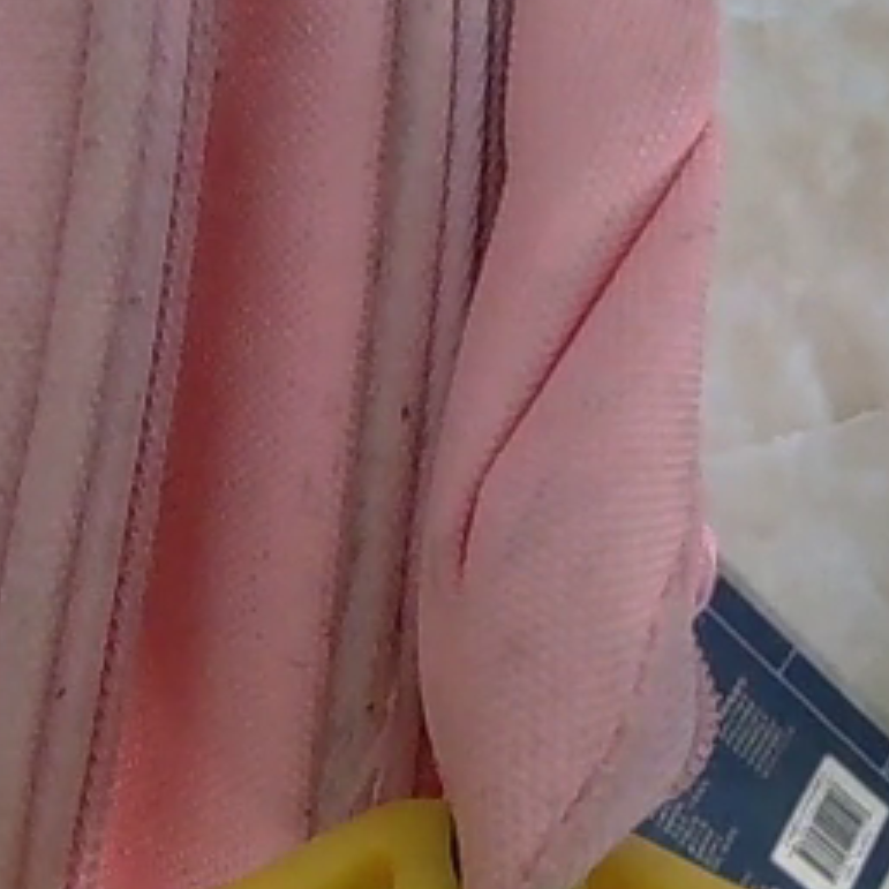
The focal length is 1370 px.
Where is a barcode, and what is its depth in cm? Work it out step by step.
Position in the image: (831, 831)
Opposite edges: (805, 886), (856, 784)
Size in the image = √((856 - 805)² + (886 - 784)²) = 114 px
True size ≈ 3.1 cm
Depth = focal length · true size / size in the image = 1370 · 3.1 / 114 = 37.3 cm
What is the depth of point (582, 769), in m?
0.072
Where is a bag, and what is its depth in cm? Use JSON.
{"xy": [57, 50], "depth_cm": 10.6}
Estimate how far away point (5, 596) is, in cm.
10.1
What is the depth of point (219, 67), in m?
0.112
